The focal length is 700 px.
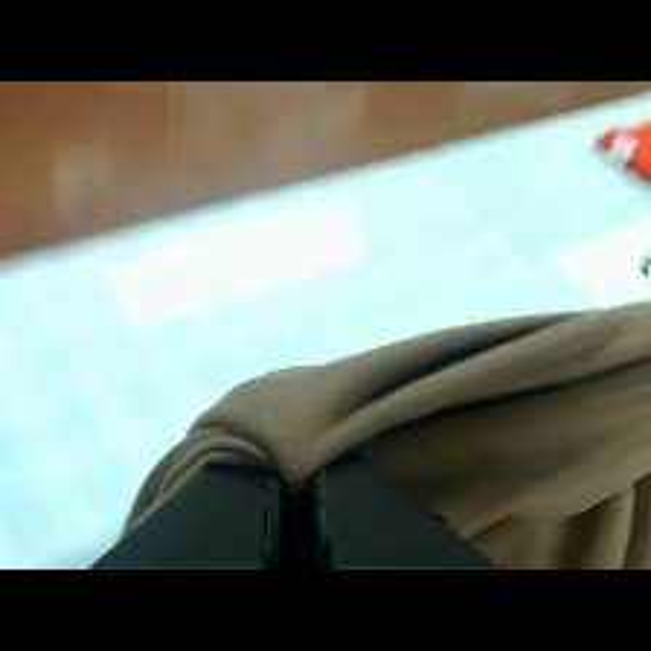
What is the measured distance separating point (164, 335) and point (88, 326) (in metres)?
0.082

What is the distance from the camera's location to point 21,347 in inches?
29.00

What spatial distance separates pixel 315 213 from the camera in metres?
0.950

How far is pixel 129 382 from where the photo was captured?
738mm

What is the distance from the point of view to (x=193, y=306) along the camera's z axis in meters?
0.816

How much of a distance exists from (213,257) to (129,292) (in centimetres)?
11.7

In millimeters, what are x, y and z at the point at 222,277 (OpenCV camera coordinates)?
(-99, -72, 851)

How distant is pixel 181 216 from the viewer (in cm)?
89.4

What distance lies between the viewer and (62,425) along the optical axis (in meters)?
0.692

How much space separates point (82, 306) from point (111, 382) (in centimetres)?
10.7

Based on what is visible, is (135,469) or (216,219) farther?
(216,219)

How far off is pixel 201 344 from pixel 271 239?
0.195 m

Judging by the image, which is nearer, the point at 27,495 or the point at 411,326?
the point at 27,495

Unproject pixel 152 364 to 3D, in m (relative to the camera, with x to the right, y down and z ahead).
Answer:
(-0.163, 0.030, 0.756)

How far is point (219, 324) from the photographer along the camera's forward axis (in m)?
0.808

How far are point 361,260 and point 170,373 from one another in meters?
0.308

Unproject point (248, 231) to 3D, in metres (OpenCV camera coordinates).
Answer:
(-0.071, -0.137, 0.906)

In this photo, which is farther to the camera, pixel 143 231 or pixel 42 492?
pixel 143 231

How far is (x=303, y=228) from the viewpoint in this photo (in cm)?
93.0

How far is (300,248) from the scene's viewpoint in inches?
35.72

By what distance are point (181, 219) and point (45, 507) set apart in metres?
0.406
